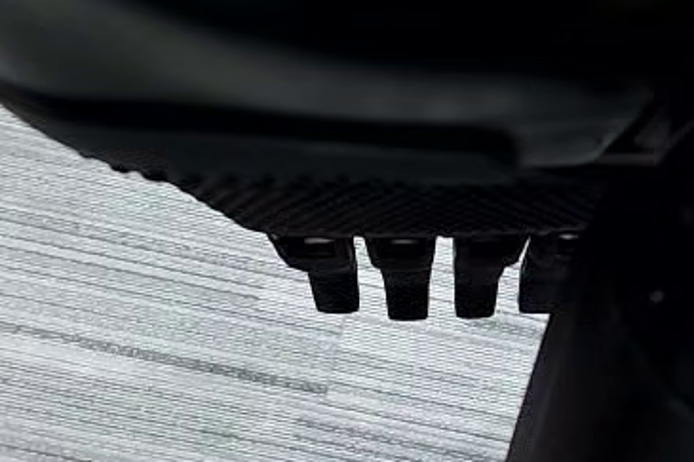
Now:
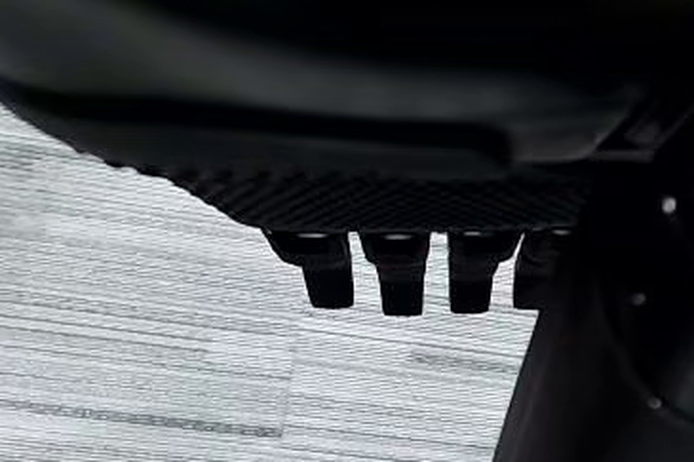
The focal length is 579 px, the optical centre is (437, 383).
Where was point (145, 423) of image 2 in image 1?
[191, 367]
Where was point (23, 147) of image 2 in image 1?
hidden
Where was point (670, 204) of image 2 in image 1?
on the gripper
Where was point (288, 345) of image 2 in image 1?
hidden
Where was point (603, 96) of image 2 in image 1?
on the gripper
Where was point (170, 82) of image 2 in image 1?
on the gripper
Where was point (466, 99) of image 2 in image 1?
on the gripper
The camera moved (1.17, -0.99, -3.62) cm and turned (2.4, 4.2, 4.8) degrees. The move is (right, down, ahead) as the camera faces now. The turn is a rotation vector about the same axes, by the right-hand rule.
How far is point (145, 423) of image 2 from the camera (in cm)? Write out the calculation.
Match in image 1: (191, 367)
Lens distortion: small
Corrected for the turn = (191, 367) rotated by (-2.4, -4.2, -4.8) degrees = (140, 414)
Disparity in y = 414 - 423 = -9 px, too small to triangulate
Depth by eye ≈ 58.9 cm
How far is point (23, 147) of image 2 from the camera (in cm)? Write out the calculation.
Match in image 1: hidden, so can't triangulate
Depth by eye ≈ 66.2 cm
